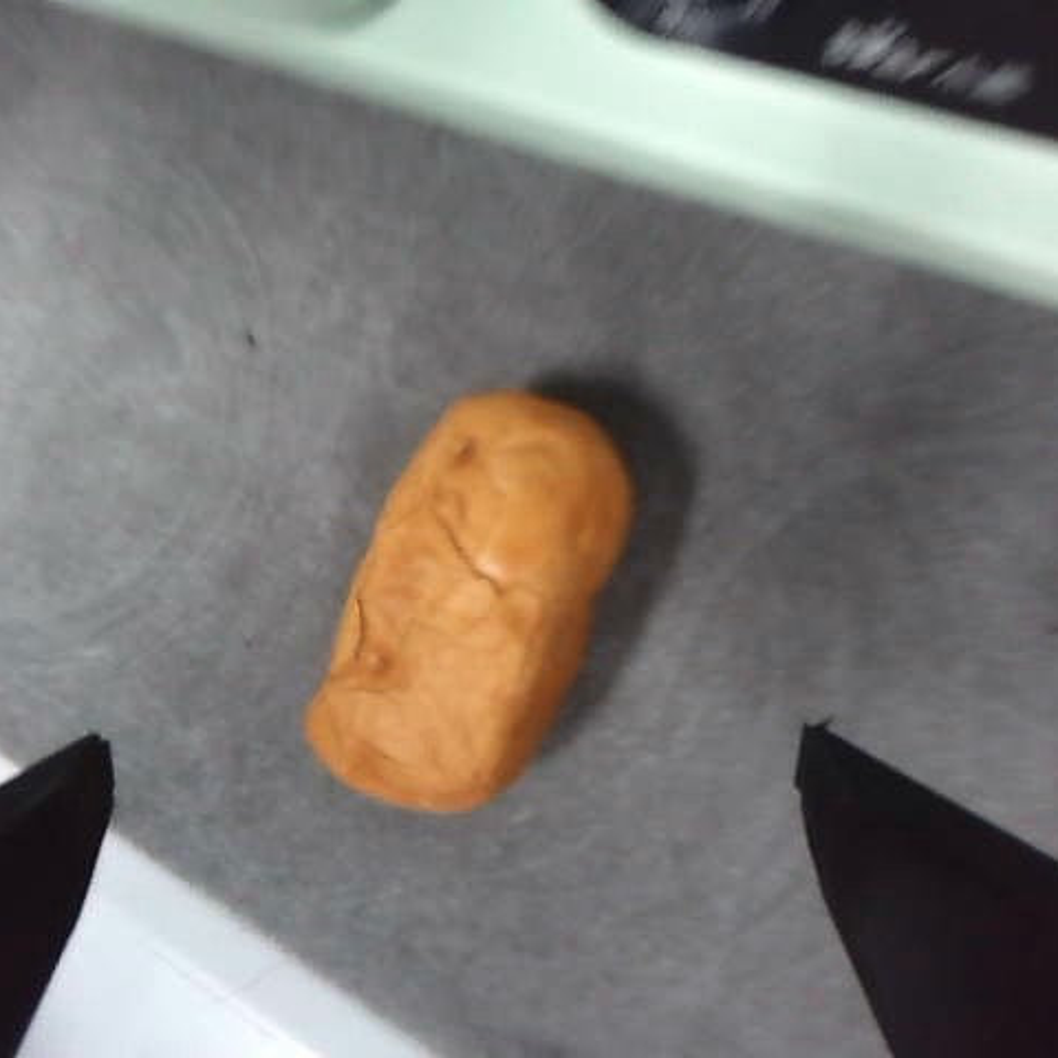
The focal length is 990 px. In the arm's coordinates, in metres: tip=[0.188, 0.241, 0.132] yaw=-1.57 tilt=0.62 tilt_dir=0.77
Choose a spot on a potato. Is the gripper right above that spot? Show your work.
Potato: at (474, 602)
Where the gripper would land: (675, 686)
Offset right in the picture ~ -0.028 m
Offset up in the picture ~ 0.019 m
Picture right, in the arm's axes = (cos(yaw), sin(yaw)) = (cos(-1.57), sin(-1.57)) = (0.001, -1.000)
Picture up, in the arm's axes = (-sin(yaw), cos(yaw)) = (1.000, 0.001)
Move = offset right * picture right + offset up * picture up = -0.028 * (0.001, -1.000) + 0.019 * (1.000, 0.001) = (0.019, 0.028) m
Target = tip + move = (0.188, 0.241) + (0.019, 0.028) = (0.207, 0.269) m
Distance to move = sqrt(0.019**2 + 0.028**2) = 0.034 m
Lined up (within 0.02 m)? 0.034 >= 0.02, so no
